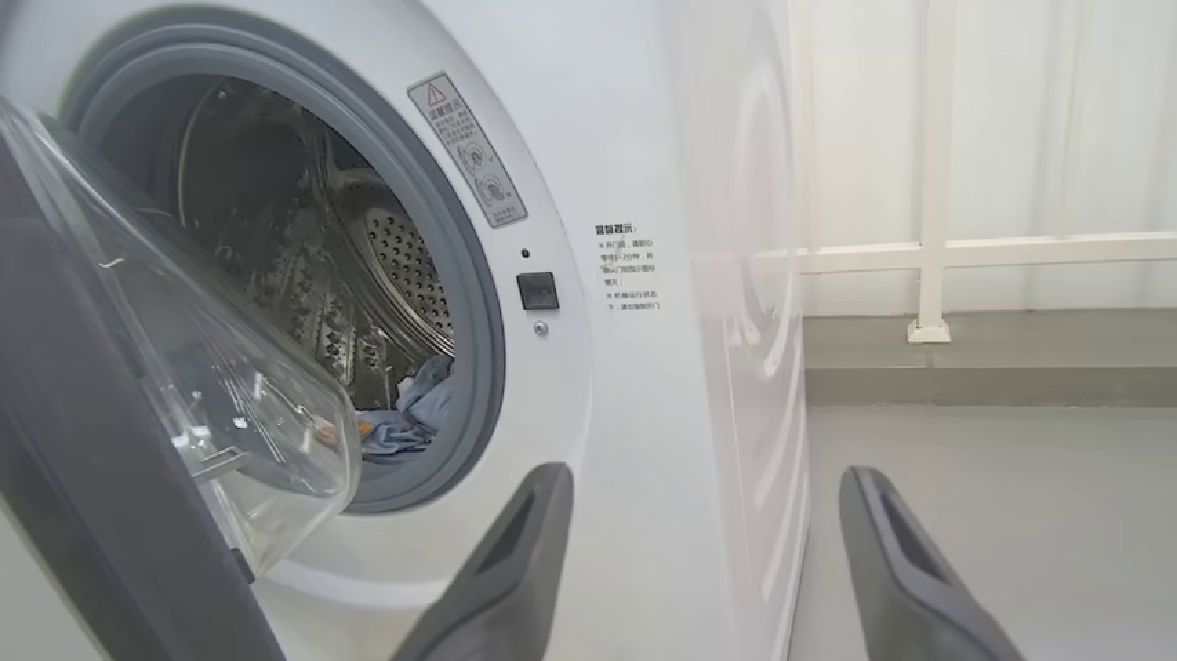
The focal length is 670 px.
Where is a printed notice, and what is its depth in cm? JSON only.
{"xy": [432, 94], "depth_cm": 34.1}
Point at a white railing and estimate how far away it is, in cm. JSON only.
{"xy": [929, 255], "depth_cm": 105.7}
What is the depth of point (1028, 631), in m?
0.67
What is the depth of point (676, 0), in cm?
30.2
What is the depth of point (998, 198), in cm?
104.2
